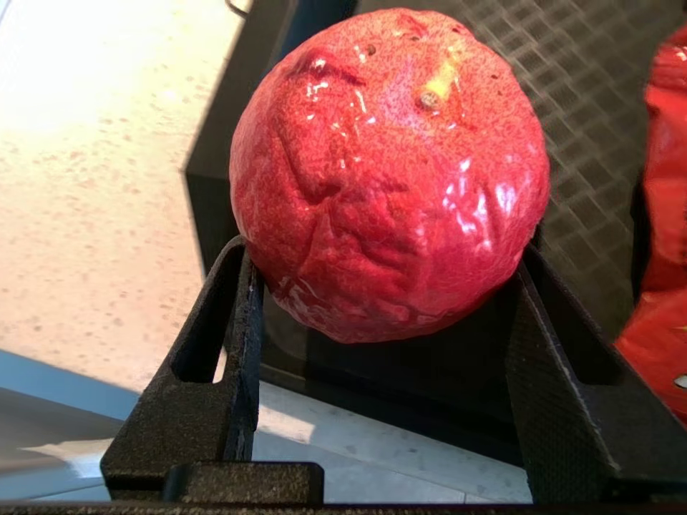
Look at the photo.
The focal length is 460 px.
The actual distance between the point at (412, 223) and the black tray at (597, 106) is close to 0.14 m.
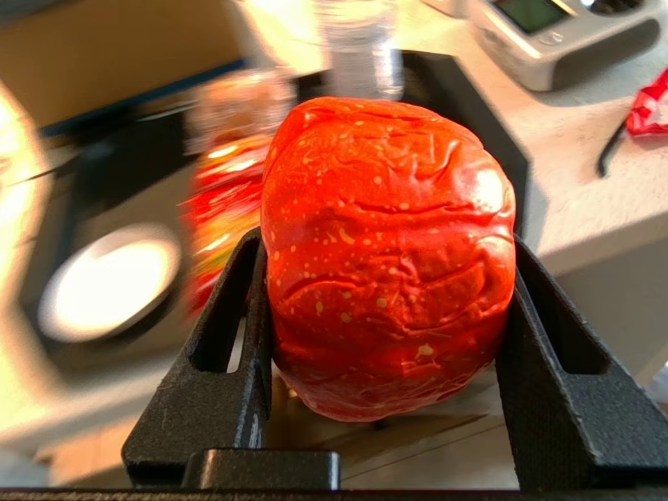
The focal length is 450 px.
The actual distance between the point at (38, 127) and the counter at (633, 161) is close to 0.62 m.
